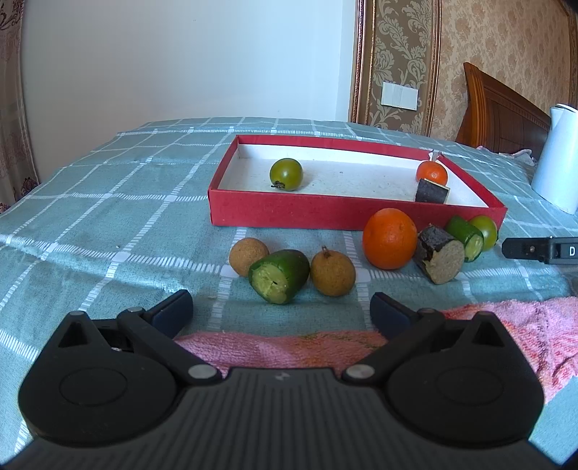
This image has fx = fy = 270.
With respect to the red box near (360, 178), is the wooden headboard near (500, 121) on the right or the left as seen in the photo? Right
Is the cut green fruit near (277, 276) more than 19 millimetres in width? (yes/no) Yes
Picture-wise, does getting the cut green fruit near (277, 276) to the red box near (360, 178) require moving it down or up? Up
